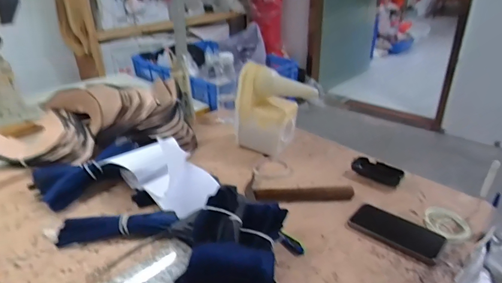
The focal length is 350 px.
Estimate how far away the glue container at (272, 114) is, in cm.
83.8
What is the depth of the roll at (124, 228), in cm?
62.4
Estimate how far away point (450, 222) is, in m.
0.641
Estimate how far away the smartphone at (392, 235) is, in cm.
63.2
